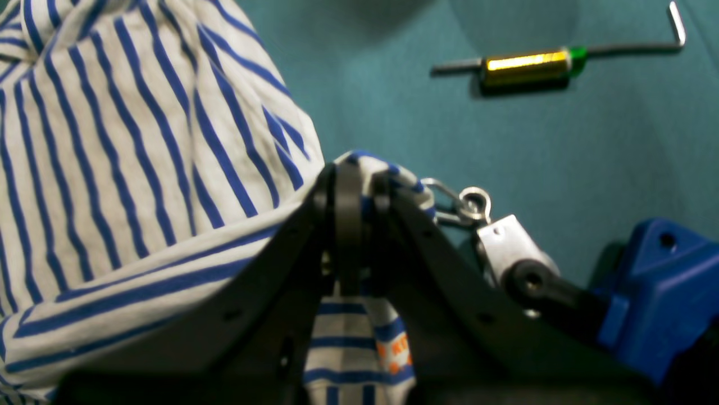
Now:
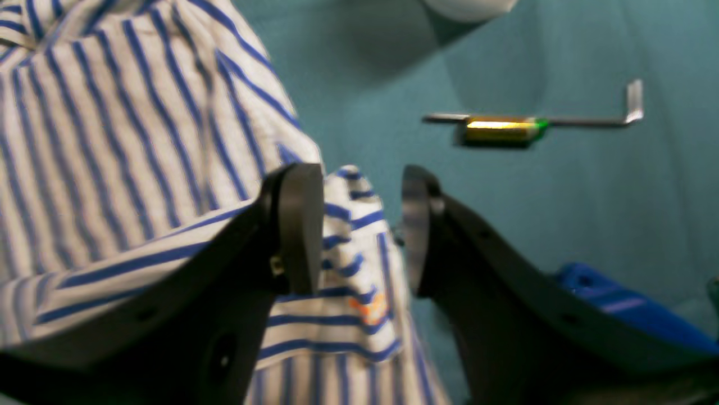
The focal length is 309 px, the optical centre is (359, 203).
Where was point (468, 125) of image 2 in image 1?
[488, 67]
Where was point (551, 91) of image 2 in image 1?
[587, 18]
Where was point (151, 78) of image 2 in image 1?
[141, 70]
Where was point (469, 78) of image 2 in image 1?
[481, 19]
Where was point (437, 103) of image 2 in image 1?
[447, 51]
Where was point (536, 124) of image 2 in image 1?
[570, 53]
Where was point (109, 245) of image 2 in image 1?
[98, 252]
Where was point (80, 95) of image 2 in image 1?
[73, 98]
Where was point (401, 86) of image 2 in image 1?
[403, 40]
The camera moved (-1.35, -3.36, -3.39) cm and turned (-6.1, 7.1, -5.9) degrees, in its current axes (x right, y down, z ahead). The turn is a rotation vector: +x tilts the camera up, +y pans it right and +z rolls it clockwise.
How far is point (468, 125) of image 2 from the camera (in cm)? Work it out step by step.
Same point in image 1: (488, 67)
Lens distortion: small
Corrected for the turn = (488, 67) rotated by (6.1, -7.1, 5.9) degrees = (465, 46)
Shift in y = 46 − 125 = -79 px
Pixels from centre = 46 − 203 = -157 px
Depth = (focal length × move down − pixels from centre × move ahead) ÷ shift = (309 × (-3.36) − (-157) × (-3.39)) ÷ (-79) = (-1038.24 − 532.23) ÷ (-79) = -1570.47 ÷ (-79) = 19.9 cm
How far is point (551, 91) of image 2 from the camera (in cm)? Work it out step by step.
Same point in image 1: (587, 18)
Lens distortion: small
Corrected for the turn = (587, 18) rotated by (6.1, -7.1, 5.9) degrees = (563, 11)
Shift in y = 11 − 91 = -80 px
Pixels from centre = 11 − 203 = -192 px
Depth = (focal length × move down − pixels from centre × move ahead) ÷ shift = (309 × (-3.36) − (-192) × (-3.39)) ÷ (-80) = (-1038.24 − 650.88) ÷ (-80) = -1689.12 ÷ (-80) = 21.1 cm
